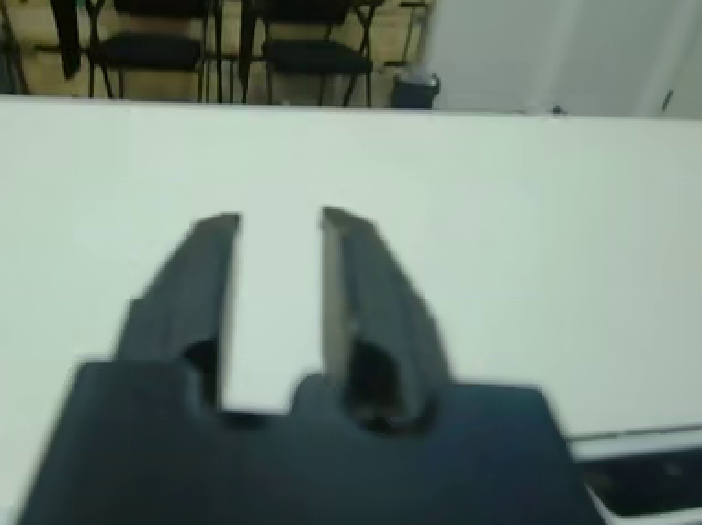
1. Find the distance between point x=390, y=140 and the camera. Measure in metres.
Around 0.646 m
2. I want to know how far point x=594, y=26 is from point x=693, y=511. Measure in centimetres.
Around 340.6 cm
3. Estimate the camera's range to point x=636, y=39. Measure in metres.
Around 3.207 m
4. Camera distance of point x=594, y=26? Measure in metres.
Around 3.138 m
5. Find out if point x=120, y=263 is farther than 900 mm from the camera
No
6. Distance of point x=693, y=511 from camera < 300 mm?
Yes
